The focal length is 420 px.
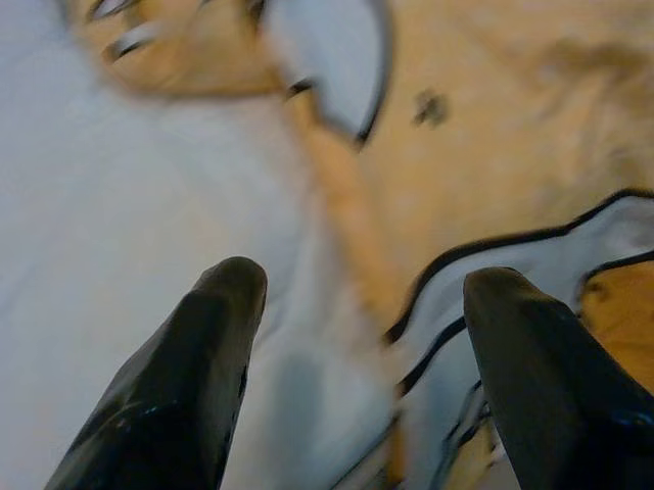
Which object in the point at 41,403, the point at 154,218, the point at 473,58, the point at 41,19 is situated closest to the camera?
the point at 41,403

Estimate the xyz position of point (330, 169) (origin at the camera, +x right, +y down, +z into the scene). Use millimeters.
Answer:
(-1, -37, 198)

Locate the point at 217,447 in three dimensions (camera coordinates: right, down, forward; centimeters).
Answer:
(-2.0, 3.4, 7.0)

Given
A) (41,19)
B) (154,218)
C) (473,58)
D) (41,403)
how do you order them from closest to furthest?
(41,403) < (154,218) < (473,58) < (41,19)

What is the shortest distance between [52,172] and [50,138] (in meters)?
0.026

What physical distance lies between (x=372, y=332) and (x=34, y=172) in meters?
0.188

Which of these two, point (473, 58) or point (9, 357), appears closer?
point (9, 357)

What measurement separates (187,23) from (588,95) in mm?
233

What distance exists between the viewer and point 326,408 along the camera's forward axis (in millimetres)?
182

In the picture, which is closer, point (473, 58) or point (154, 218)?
point (154, 218)

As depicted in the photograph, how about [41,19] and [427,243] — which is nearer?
[427,243]

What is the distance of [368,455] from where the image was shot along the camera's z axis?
0.194m

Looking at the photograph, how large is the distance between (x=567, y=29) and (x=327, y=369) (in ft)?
0.772

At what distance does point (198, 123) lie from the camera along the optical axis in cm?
22.8

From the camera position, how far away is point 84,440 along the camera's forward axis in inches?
2.38

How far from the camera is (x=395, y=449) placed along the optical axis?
20.5 cm

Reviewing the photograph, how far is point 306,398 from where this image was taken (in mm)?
179

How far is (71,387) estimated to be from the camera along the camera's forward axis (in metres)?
0.155

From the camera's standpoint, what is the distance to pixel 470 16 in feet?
0.772

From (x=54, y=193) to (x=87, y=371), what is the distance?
95 mm

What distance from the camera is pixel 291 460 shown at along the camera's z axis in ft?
0.568

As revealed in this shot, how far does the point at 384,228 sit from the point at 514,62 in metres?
0.133

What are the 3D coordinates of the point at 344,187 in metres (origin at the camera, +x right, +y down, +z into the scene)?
(0.006, -0.029, 0.197)
